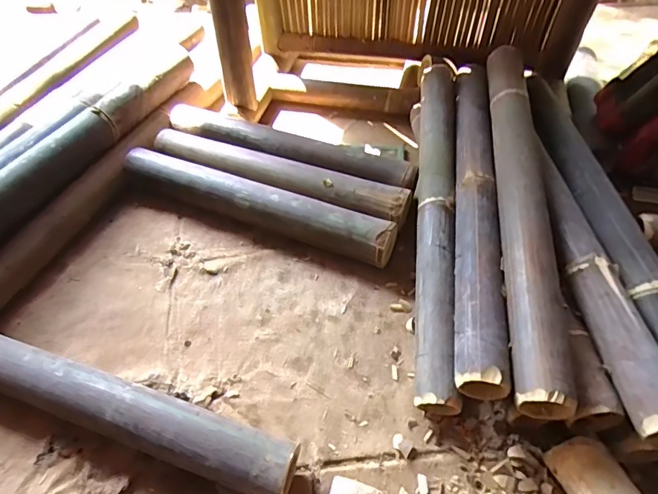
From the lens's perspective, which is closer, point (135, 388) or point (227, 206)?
point (135, 388)

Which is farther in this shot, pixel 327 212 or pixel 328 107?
pixel 328 107

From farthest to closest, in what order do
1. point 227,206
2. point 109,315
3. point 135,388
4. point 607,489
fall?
point 227,206, point 109,315, point 135,388, point 607,489

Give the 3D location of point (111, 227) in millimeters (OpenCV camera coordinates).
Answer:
(-405, -36, 826)

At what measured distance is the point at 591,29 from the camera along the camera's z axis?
1.297 m

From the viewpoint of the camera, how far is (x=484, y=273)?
61.9cm

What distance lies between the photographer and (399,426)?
1.977 ft

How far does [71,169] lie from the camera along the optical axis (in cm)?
78.2

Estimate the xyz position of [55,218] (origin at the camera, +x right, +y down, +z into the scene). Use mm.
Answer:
(-474, -49, 763)

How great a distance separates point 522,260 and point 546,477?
25.8 cm

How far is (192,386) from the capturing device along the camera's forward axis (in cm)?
63.3

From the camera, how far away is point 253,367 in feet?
2.156

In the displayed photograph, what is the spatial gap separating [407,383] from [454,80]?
1.992ft

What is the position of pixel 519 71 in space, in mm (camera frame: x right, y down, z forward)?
(339, -315, 847)

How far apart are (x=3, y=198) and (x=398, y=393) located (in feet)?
2.125

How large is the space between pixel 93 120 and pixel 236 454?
63.6 cm

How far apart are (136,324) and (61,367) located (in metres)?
0.134

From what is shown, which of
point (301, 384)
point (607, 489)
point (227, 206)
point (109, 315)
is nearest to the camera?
point (607, 489)

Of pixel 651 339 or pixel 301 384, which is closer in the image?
pixel 651 339

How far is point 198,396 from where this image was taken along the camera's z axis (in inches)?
24.60

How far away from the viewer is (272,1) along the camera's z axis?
1.032 meters

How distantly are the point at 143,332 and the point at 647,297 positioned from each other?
0.688m

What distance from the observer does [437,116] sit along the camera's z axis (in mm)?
836
